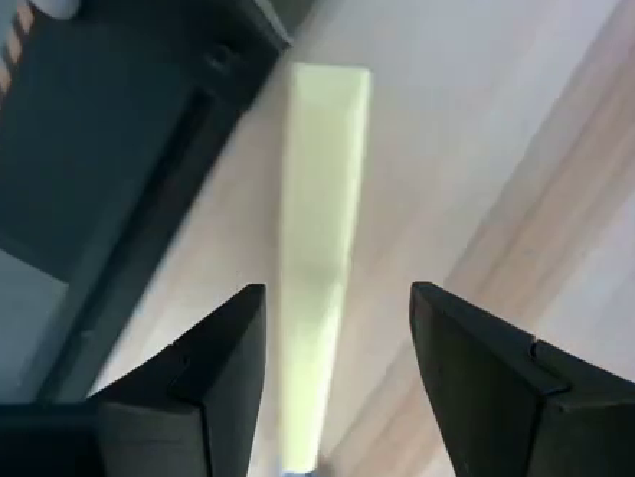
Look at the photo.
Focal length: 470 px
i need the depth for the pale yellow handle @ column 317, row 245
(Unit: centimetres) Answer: 12.5 cm
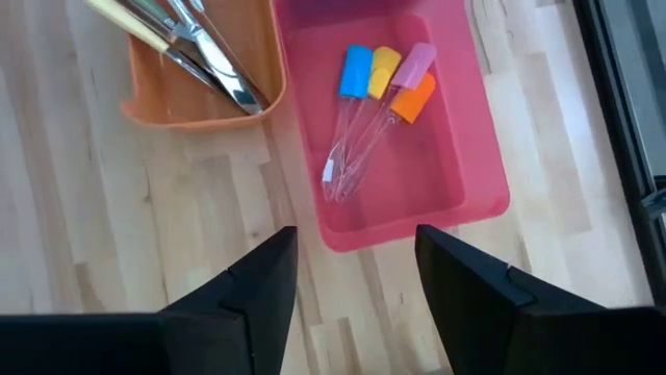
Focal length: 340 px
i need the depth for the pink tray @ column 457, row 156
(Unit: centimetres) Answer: 39.0 cm
